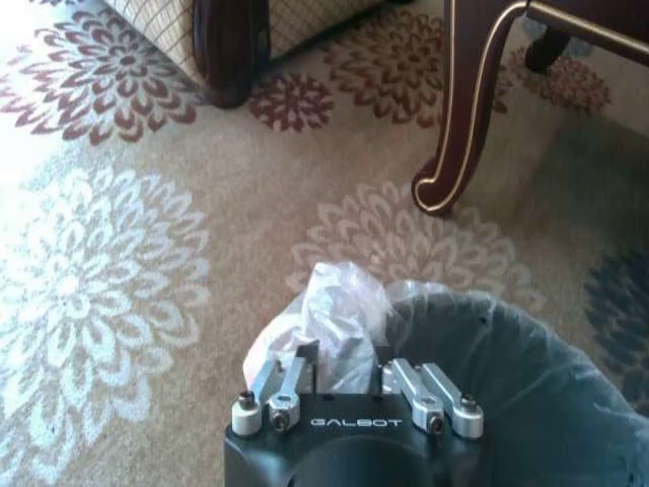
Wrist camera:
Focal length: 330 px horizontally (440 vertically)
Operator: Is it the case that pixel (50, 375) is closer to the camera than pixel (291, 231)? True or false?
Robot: True
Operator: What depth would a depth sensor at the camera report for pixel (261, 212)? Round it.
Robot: About 63 centimetres from the camera.
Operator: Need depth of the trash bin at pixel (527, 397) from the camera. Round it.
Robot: 25 centimetres, roughly.
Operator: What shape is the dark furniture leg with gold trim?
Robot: Curved, with a scrolled foot
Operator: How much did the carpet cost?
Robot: I can't tell the carpet's price from the photo.
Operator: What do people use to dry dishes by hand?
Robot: A dish towel
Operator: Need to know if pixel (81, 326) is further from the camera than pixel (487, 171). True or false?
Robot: False
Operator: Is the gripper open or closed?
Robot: The gripper looks partly open, with its fingers apart around the crumpled plastic.
